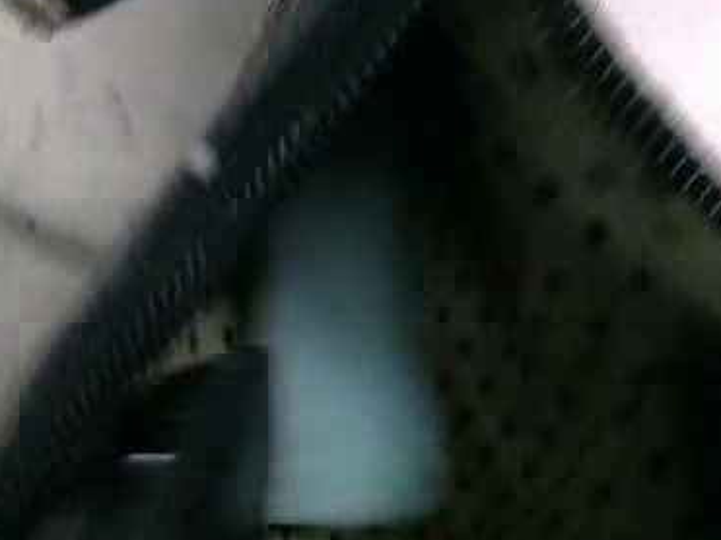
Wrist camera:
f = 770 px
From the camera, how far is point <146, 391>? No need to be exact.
3 inches

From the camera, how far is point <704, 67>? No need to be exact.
12 inches

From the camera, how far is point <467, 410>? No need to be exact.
5 inches

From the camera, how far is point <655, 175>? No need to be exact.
3 inches

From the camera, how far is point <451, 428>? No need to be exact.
5 inches

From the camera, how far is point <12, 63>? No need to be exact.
5 inches

